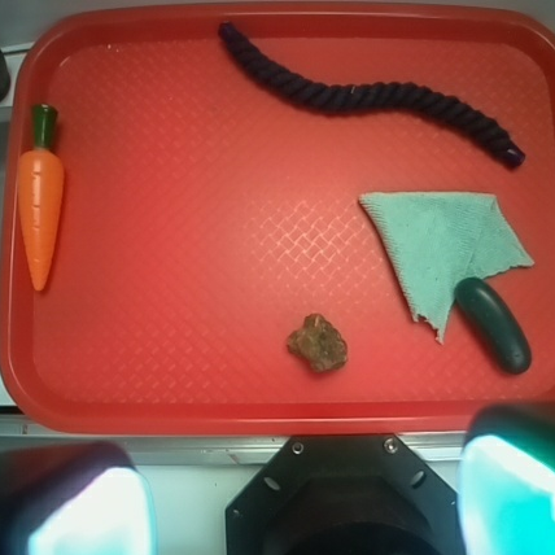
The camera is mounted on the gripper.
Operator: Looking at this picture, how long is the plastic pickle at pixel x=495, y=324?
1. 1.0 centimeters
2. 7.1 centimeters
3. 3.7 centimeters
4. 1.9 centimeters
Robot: 2. 7.1 centimeters
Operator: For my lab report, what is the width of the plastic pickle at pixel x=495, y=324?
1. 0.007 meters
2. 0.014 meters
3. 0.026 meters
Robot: 3. 0.026 meters
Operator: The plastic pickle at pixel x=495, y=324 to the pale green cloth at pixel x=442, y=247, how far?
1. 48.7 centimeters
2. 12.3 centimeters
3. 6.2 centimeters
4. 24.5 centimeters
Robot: 3. 6.2 centimeters
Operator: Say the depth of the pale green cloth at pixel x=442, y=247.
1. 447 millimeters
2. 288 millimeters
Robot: 2. 288 millimeters
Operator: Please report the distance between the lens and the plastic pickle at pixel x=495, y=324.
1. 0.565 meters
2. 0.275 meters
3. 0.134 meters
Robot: 2. 0.275 meters
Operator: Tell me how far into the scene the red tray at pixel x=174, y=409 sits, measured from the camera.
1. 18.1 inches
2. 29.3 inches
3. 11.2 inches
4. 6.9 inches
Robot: 3. 11.2 inches
